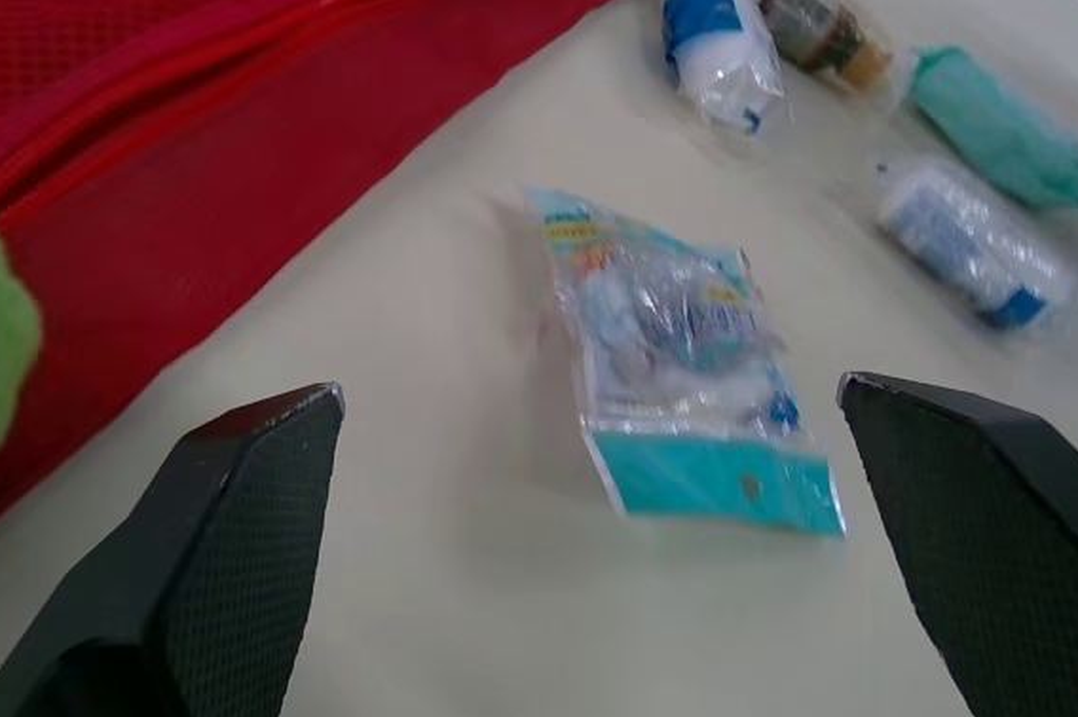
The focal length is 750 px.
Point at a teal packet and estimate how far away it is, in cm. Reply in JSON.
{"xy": [999, 131], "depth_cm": 31.8}
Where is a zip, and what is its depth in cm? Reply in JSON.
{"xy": [57, 160], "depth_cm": 14.0}
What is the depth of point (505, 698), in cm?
12.4
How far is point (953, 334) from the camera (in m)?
0.244
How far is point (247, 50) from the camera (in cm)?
17.5
